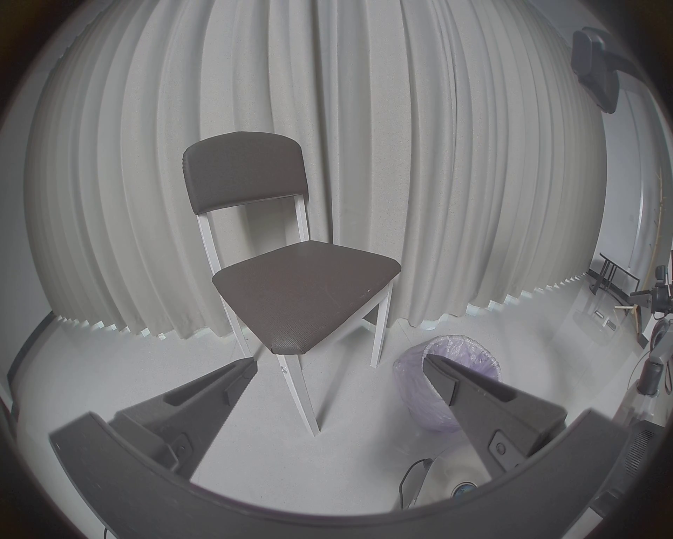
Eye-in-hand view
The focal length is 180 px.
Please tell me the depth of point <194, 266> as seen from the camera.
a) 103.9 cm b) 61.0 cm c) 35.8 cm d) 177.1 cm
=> b)
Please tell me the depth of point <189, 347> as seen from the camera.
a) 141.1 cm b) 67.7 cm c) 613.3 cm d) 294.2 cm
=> b)
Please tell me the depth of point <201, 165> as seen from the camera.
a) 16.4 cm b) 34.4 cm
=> b)
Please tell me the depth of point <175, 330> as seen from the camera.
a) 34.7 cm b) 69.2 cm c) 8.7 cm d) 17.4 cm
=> b)
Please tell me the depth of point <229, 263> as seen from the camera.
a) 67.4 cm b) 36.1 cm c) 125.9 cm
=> a)
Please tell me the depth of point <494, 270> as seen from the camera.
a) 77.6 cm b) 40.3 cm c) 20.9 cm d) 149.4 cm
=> a)
